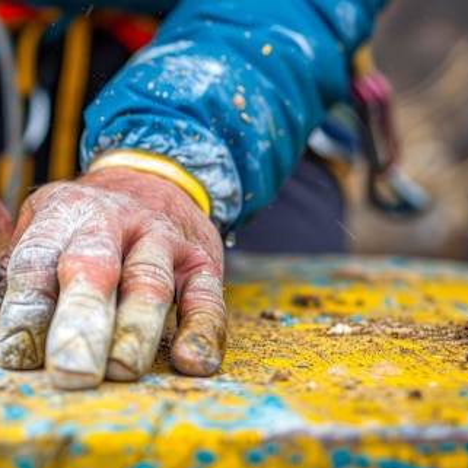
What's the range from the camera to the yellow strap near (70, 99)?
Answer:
About 84.2 cm
